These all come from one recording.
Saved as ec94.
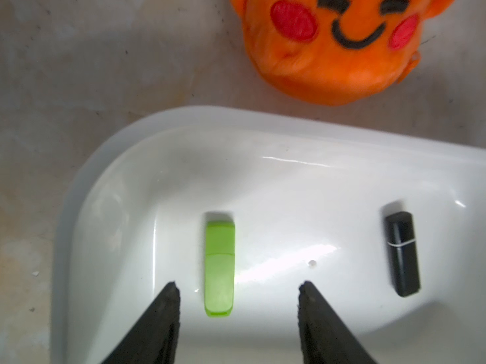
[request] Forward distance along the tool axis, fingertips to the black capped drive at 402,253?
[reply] about 4.3 cm
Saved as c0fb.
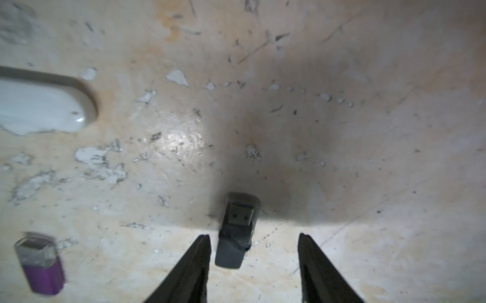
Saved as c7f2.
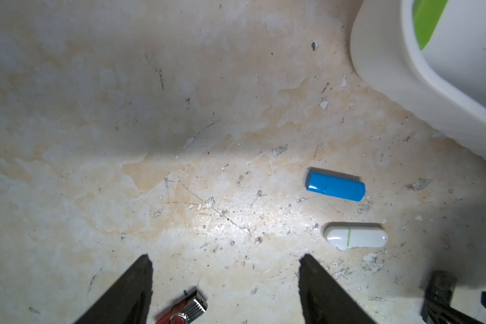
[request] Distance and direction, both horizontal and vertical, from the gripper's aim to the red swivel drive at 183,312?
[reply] 4.7 cm left, then 12.5 cm down
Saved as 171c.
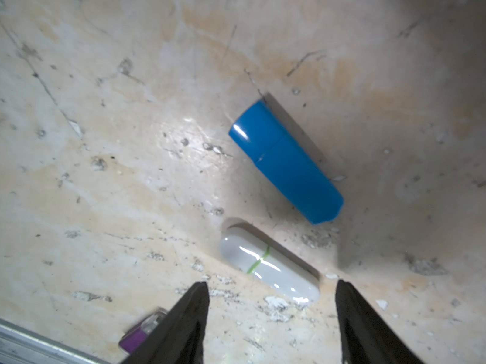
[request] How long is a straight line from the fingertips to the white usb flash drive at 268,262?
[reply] about 1.4 cm
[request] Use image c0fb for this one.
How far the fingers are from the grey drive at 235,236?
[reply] about 0.8 cm
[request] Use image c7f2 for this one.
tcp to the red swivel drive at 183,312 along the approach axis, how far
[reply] about 4.0 cm
